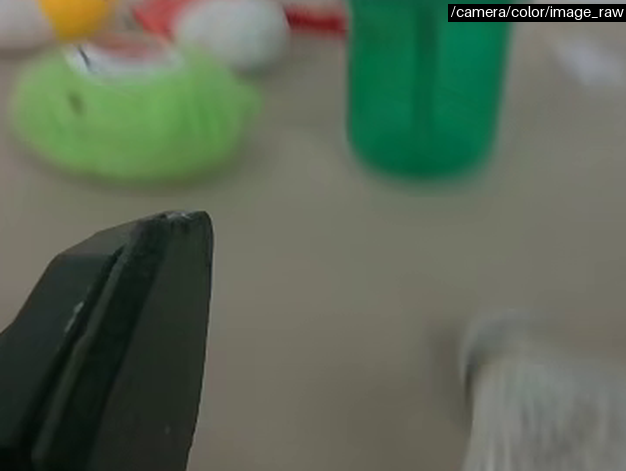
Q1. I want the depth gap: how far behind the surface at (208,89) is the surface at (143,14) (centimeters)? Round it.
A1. Approx. 13 cm.

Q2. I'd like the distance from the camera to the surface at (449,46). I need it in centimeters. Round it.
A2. Approx. 27 cm.

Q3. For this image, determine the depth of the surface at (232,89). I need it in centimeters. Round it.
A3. Approx. 31 cm.

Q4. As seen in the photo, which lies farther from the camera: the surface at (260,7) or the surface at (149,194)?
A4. The surface at (260,7).

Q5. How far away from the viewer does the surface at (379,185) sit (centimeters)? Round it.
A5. Approx. 33 cm.

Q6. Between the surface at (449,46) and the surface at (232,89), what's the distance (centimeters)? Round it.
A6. Approx. 10 cm.

